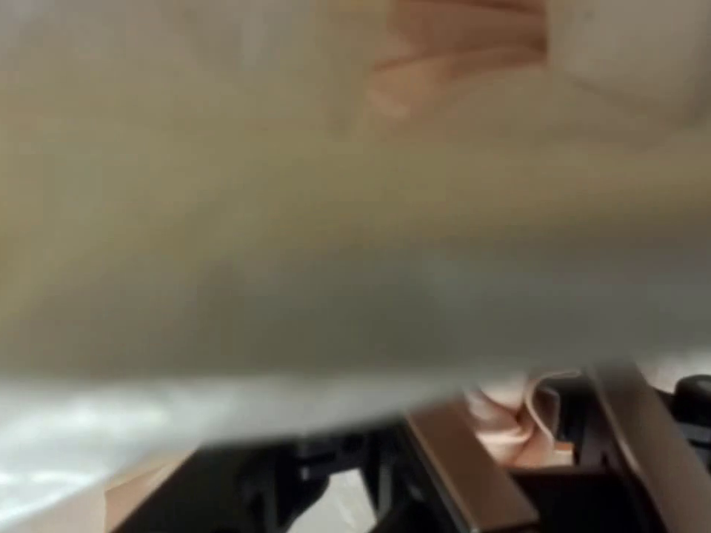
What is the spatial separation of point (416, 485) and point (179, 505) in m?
0.036

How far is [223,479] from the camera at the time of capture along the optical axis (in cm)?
8.6

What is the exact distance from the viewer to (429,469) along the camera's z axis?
84mm

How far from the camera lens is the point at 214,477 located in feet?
0.283

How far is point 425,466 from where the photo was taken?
8.5 cm

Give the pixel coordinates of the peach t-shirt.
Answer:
(503, 425)

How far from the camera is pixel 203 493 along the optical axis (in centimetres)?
8.3

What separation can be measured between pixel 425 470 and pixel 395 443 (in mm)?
11

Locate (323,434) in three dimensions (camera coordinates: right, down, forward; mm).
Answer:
(-7, 35, 112)

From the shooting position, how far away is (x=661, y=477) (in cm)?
8.5

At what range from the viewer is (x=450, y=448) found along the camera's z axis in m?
0.089

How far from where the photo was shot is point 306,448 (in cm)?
11.1

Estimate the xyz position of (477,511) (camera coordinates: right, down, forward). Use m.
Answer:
(0.016, 0.033, 0.072)
